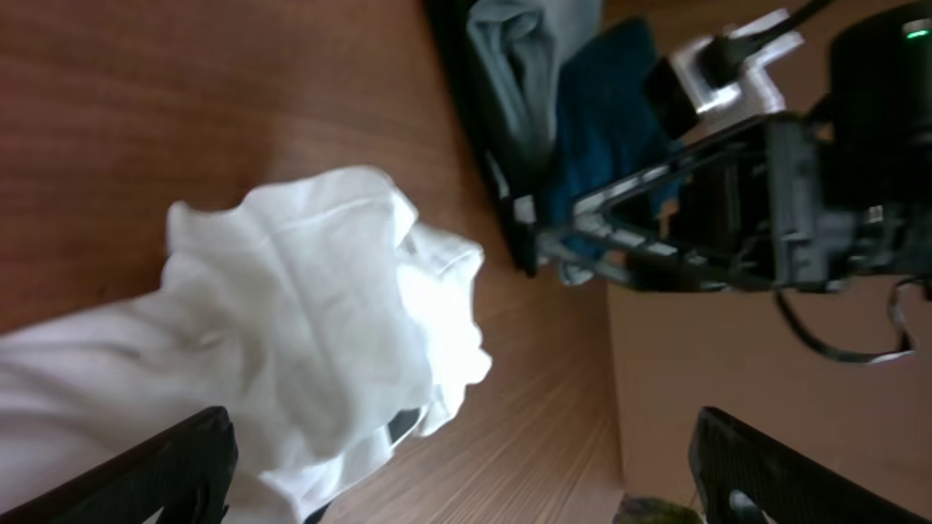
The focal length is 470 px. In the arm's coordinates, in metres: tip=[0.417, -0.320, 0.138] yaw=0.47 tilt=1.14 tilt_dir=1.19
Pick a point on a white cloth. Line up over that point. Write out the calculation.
White cloth: at (302, 328)
Spot straight below the gripper: (116, 392)
Gap right in the picture ≈ 0.046 m
Gap up in the picture ≈ 0.025 m
Picture right, in the arm's axes = (cos(yaw), sin(yaw)) = (cos(0.47), sin(0.47)) = (0.892, 0.453)
Picture up, in the arm's axes = (-sin(yaw), cos(yaw)) = (-0.453, 0.892)
Move = gap right * picture right + gap up * picture up = 0.046 * (0.892, 0.453) + 0.025 * (-0.453, 0.892) = (0.030, 0.043) m
Target = tip + move = (0.417, -0.320) + (0.030, 0.043) = (0.447, -0.277) m
Distance to move = sqrt(0.030^2 + 0.043^2) = 0.052 m
Already lined up (within 0.02 m)? 0.052 >= 0.02, so no
